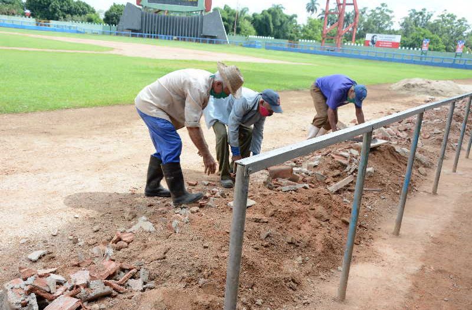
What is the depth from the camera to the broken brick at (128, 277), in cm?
312.3
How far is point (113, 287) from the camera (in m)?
3.01
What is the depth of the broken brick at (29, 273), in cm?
310.0
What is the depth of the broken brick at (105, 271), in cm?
316.2
